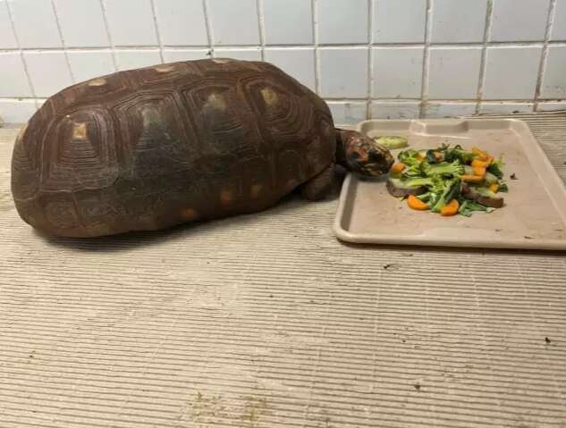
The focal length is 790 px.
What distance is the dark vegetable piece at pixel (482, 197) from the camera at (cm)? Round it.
It's about 117 cm away.
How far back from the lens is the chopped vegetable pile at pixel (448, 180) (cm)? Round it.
120 cm.
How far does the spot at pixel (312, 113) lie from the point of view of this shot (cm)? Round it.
Somewhere near 120 cm.
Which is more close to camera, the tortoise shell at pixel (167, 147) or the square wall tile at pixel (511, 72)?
The tortoise shell is the nearer one.
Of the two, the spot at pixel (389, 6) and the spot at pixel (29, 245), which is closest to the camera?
It's the spot at pixel (29, 245).
